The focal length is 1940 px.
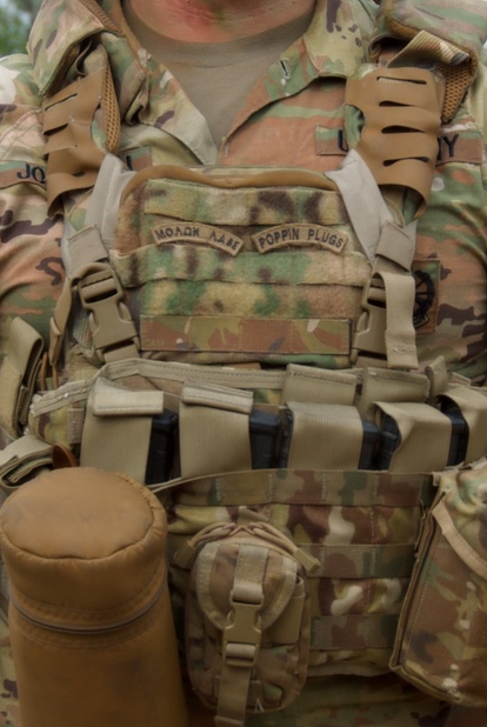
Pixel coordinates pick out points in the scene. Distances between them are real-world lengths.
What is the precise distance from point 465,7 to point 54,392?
862 mm

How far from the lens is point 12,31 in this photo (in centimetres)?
2444

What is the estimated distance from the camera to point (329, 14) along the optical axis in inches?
115

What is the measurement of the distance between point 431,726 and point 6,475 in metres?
0.67

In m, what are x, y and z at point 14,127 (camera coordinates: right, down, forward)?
(-0.33, -0.34, 2.83)

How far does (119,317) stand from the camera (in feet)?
8.50

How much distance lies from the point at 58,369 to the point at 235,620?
52 cm

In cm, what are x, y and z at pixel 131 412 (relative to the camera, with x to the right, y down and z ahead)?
(-14, 6, 246)

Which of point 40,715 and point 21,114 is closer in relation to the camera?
point 40,715

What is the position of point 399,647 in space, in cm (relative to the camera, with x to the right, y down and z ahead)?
(20, 37, 252)

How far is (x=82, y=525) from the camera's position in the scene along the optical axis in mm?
2215

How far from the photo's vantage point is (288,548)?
241cm

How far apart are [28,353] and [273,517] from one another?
0.45 metres

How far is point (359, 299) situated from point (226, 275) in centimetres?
18

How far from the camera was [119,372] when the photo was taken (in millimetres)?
2542

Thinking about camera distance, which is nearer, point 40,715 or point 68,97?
point 40,715

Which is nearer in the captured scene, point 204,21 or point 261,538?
point 261,538

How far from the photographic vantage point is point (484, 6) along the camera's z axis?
2.92m

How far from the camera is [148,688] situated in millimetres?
2309

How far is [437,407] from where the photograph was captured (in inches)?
103

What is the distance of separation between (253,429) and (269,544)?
0.56 ft
